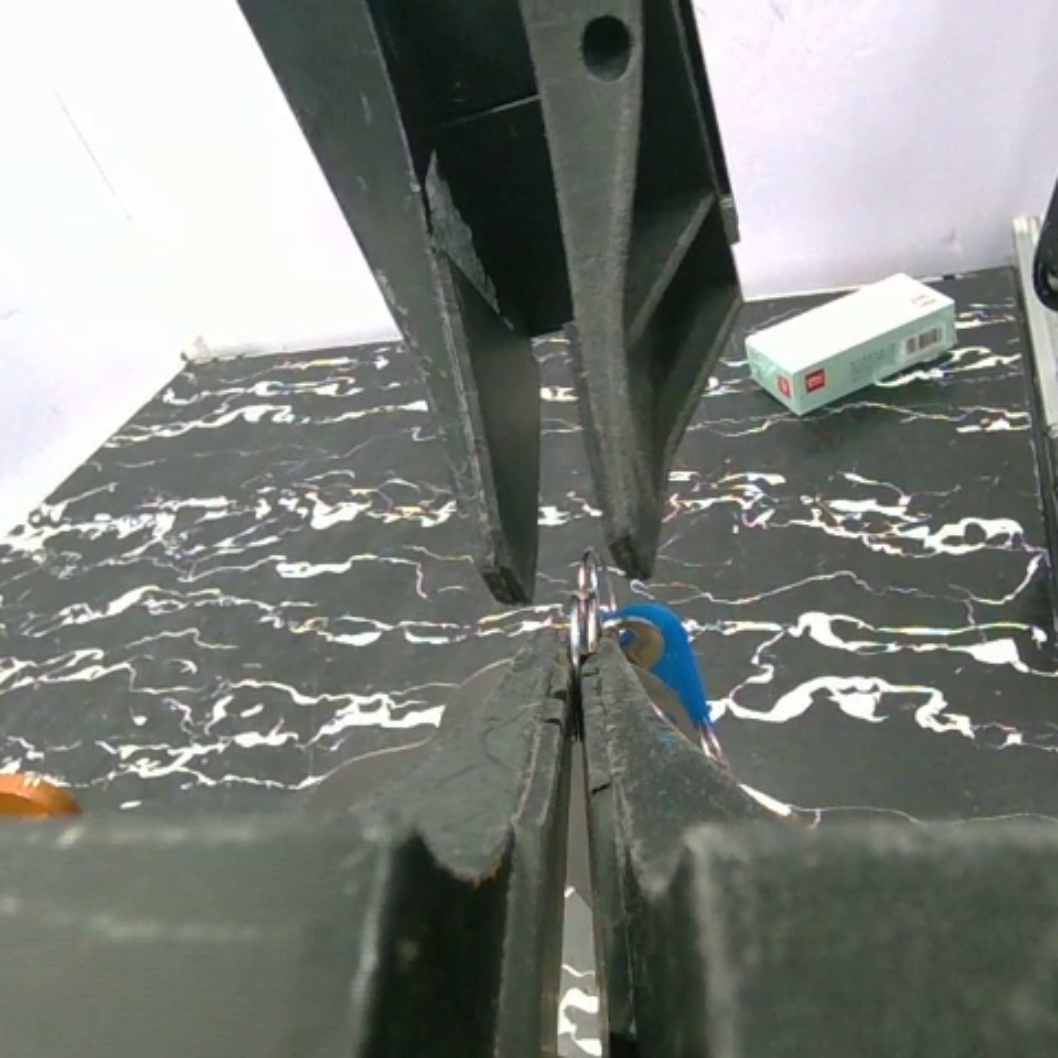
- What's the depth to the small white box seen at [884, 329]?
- 56.3 centimeters
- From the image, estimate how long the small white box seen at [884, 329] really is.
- 12.3 centimeters
